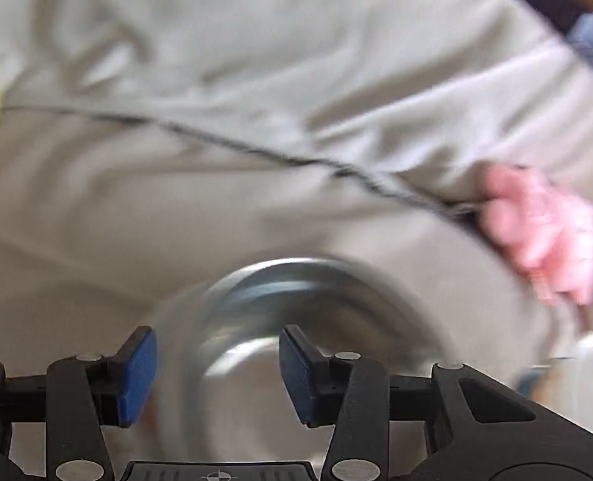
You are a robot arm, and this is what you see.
Relative to the camera, the pink plush near (x=541, y=223) is deeper than the surface at (x=330, y=20) by 10.8 cm.
The camera sees the surface at (x=86, y=77) at a depth of 43.1 cm.
Measured from the camera, the surface at (x=573, y=217) is 56.0 cm away.
The camera sees the surface at (x=262, y=77) at a depth of 46.8 cm.
Of the two, the surface at (x=82, y=273) and the surface at (x=493, y=113), the farther is the surface at (x=493, y=113).
